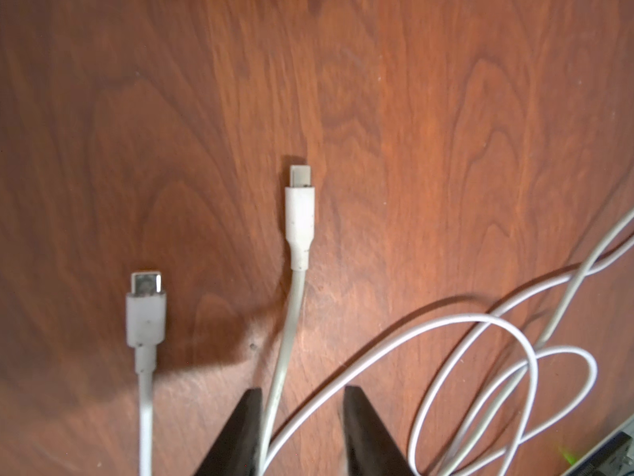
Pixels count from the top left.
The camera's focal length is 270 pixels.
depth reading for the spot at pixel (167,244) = 9 centimeters
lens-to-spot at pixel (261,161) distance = 9 centimeters
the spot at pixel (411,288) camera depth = 14 centimeters
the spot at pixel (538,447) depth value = 27 centimeters
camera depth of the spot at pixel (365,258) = 12 centimeters
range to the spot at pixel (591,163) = 18 centimeters
